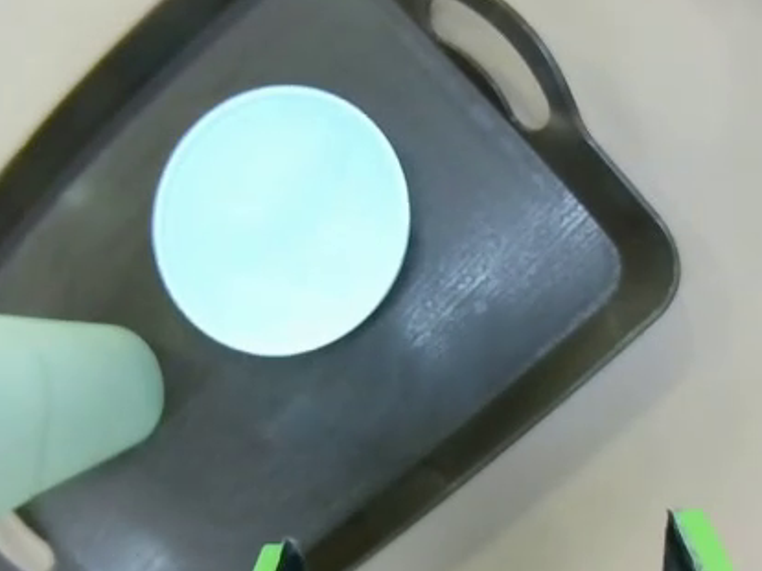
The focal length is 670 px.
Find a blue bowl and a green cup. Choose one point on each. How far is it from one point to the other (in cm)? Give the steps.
Blue bowl: at (280, 245), depth ≈ 27.6 cm
Green cup: at (15, 409), depth ≈ 19.4 cm
Gap in the image plane ≈ 9.8 cm
Depth gap = 27.6 − 19.4 = 8.2 cm
Straight-line distance = √(gap in the image plane² + depth gap²) = √(9.8² + 8.2²) = 12.8 cm
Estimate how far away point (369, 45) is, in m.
0.327
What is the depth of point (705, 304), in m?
0.317
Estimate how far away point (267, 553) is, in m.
0.118
